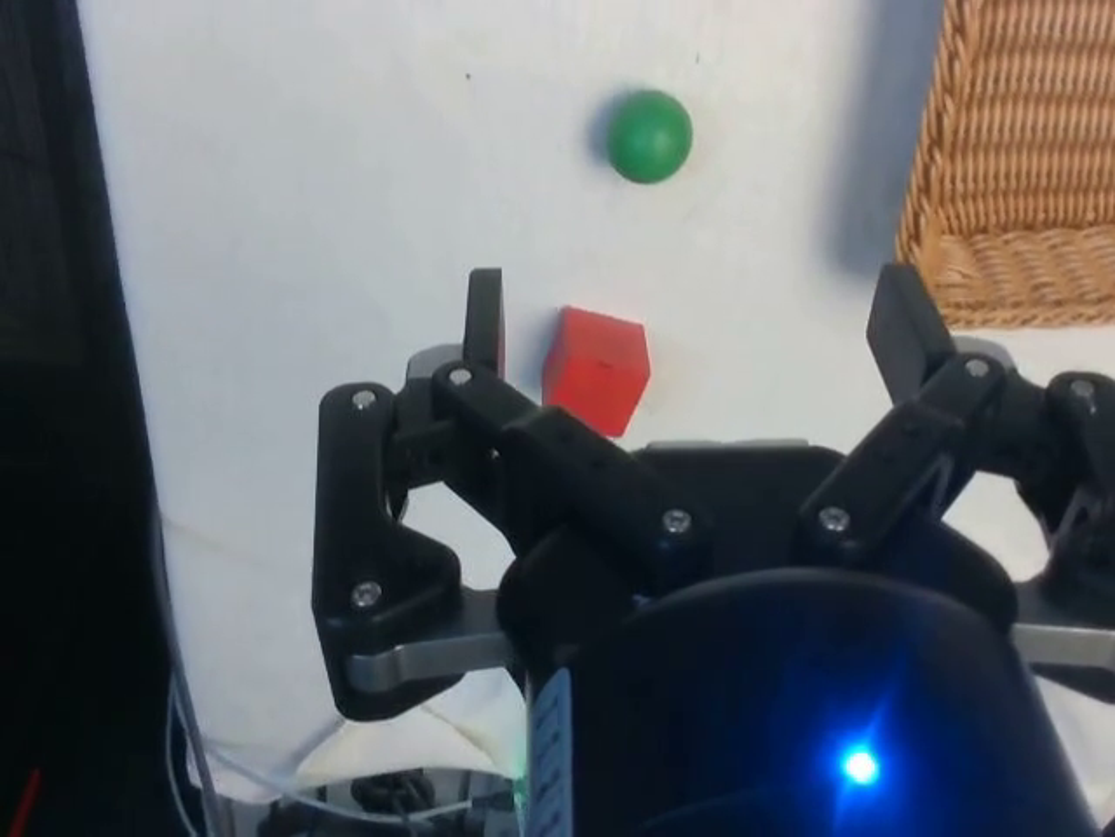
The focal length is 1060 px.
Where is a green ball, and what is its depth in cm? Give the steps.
Location: (652, 129)
Edge pixels: (649, 91), (649, 182)
Size in pixels = 182 - 91 = 91 px
Real size ≈ 4.2 cm
Depth = focal length × real size / size in pixels = 1060 × 4.2 / 91 = 48.9 cm
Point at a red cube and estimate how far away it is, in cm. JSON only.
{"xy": [598, 361], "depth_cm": 58.0}
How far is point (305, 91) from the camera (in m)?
0.53
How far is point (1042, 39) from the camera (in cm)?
51.2
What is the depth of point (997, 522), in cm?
73.2
